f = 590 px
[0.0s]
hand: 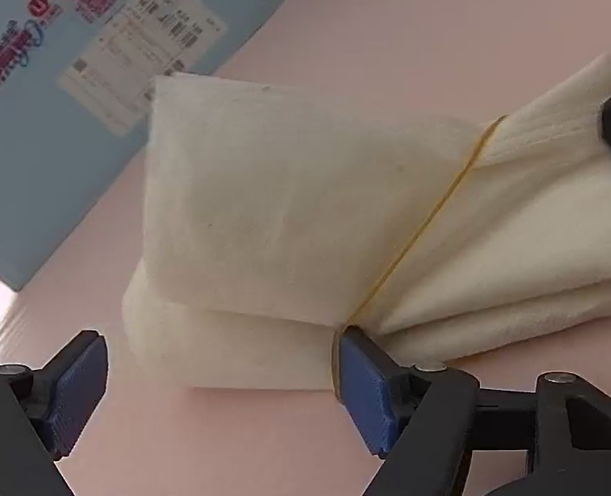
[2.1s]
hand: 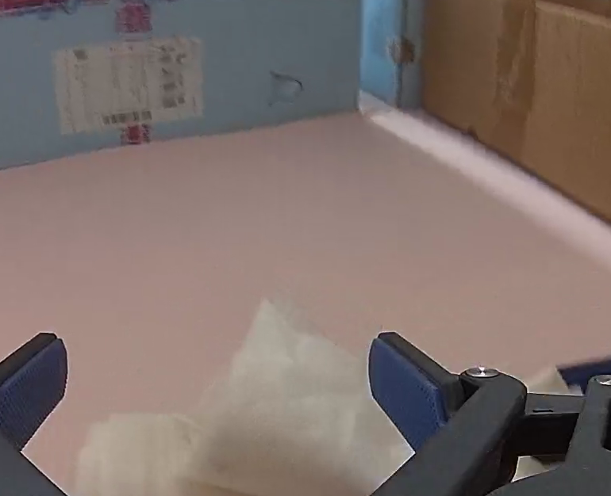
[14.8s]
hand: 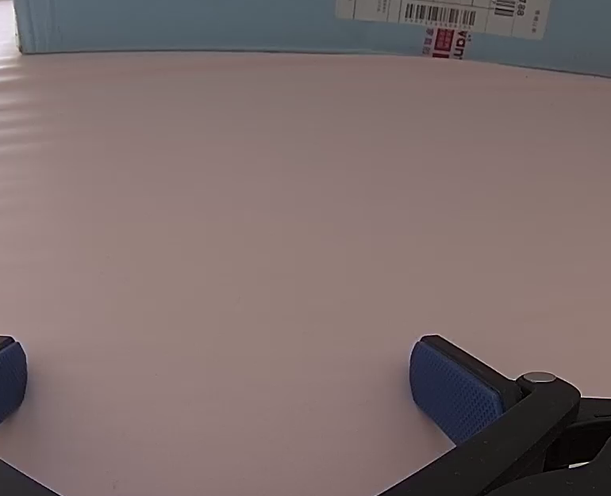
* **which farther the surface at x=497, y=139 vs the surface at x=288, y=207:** surface at x=497, y=139
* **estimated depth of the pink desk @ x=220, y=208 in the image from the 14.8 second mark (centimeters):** 20.6
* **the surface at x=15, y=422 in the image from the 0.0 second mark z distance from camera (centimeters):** 8.0
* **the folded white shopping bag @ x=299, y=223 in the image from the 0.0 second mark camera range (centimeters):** 15.5
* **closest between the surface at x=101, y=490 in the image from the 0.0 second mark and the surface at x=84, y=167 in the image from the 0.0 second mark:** surface at x=101, y=490 in the image from the 0.0 second mark
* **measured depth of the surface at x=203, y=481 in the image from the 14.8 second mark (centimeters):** 13.0
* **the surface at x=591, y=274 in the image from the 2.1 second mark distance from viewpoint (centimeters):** 35.2
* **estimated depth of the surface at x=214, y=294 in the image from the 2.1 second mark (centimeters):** 32.1
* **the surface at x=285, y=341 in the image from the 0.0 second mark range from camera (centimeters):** 17.4
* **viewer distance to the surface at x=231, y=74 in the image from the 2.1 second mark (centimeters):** 51.8
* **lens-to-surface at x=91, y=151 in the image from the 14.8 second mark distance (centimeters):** 22.6
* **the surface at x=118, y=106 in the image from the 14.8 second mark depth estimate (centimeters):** 25.5
